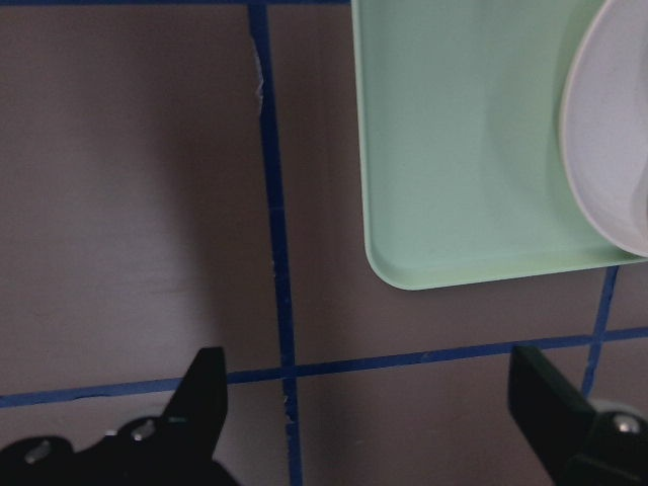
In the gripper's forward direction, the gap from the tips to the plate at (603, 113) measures 16 cm.
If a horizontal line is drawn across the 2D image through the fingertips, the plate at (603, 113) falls above it.
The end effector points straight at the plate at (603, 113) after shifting 15 cm right and 9 cm up.
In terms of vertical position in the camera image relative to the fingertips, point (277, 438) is further down.
